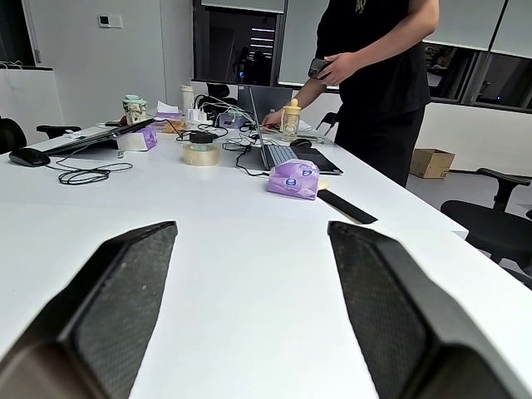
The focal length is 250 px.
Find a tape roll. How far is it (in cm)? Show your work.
Pixel: (196, 154)
Edge pixels: (184, 155), (219, 155)
Apparent size = 219 - 184 = 35 px
Physical size: about 10.2 cm
Depth = focal length * physical size / apparent size = 250 * 10.2 / 35 = 72.9 cm
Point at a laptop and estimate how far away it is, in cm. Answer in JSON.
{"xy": [276, 155], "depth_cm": 86.9}
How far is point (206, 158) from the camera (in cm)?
74.3
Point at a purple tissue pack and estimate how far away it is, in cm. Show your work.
Pixel: (294, 178)
Edge pixels: (270, 173), (318, 182)
Apparent size = sqrt((318 - 270)^2 + (182 - 173)^2) = 49 px
Physical size: about 11.4 cm
Depth = focal length * physical size / apparent size = 250 * 11.4 / 49 = 58.2 cm
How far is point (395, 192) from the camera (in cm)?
67.5
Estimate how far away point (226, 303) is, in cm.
29.4
